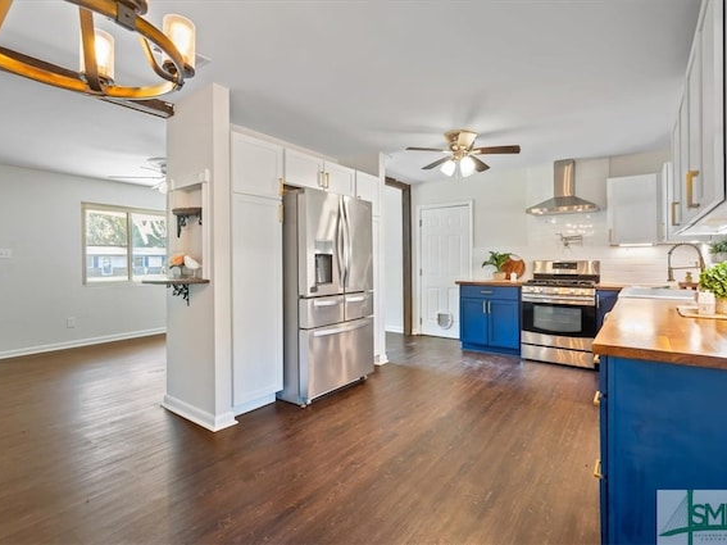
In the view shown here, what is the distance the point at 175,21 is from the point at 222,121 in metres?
1.27

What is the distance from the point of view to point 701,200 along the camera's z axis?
1451 mm

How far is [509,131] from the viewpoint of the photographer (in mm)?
3568

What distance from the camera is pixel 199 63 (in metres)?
2.40

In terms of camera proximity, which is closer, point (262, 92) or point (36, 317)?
point (262, 92)

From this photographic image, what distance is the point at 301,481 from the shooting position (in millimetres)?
2016

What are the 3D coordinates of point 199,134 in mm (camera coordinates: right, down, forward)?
(-1220, -1034, 2791)

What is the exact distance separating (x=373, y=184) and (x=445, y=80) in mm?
1773

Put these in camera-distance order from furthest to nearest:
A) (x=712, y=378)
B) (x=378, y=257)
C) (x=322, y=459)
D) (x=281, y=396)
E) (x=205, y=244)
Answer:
(x=378, y=257)
(x=281, y=396)
(x=205, y=244)
(x=322, y=459)
(x=712, y=378)

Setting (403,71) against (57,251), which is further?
(57,251)

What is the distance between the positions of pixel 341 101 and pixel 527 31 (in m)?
1.45

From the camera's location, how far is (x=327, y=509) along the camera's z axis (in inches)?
70.2

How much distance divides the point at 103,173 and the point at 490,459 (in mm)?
5970

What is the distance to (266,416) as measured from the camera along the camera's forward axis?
2915mm

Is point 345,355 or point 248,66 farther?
point 345,355

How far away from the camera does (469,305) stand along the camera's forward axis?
4793 millimetres

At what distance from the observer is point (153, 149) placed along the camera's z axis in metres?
4.23

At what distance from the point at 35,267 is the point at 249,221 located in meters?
4.10

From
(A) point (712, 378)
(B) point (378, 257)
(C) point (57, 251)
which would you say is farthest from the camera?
(C) point (57, 251)

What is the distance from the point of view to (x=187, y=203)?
2.96m

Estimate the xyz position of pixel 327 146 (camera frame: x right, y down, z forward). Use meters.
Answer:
(-0.40, -1.42, 4.17)

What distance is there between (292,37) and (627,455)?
2543mm

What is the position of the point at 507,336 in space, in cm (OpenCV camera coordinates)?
(179, 80, 450)
